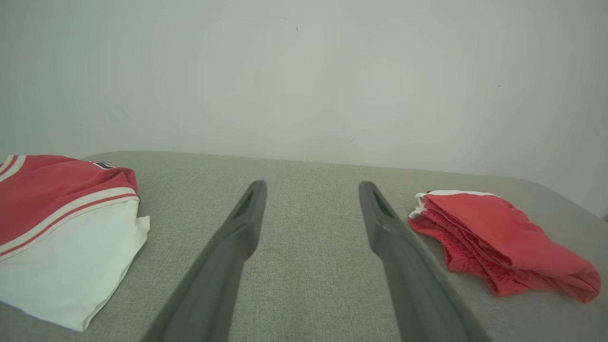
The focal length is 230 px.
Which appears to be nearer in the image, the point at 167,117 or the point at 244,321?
the point at 244,321

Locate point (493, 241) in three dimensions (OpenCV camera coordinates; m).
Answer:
(0.194, 0.063, 0.233)

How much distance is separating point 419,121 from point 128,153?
0.71m

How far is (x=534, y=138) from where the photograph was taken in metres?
0.71

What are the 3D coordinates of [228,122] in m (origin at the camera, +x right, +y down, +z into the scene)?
(-0.202, -0.151, 0.602)

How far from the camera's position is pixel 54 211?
217mm

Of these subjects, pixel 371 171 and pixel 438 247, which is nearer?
pixel 438 247

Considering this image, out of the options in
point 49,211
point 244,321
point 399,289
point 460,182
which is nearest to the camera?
point 399,289

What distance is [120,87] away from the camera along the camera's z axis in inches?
21.22

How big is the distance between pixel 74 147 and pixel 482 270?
35.32 inches

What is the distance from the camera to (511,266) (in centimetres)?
21.0

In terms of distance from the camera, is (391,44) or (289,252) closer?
(289,252)

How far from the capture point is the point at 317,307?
0.669 feet

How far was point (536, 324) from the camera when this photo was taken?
0.21m

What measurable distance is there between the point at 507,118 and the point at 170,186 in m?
0.89

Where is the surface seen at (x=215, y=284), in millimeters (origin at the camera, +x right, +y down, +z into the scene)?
(-26, 30, 65)

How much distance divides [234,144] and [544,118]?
94.1 centimetres

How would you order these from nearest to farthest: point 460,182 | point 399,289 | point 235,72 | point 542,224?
point 399,289, point 542,224, point 460,182, point 235,72

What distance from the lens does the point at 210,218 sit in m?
0.28

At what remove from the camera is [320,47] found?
54.6 centimetres

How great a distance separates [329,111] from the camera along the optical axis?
0.61 meters

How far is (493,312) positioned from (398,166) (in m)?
0.53

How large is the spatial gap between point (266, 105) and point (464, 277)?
1.745 ft
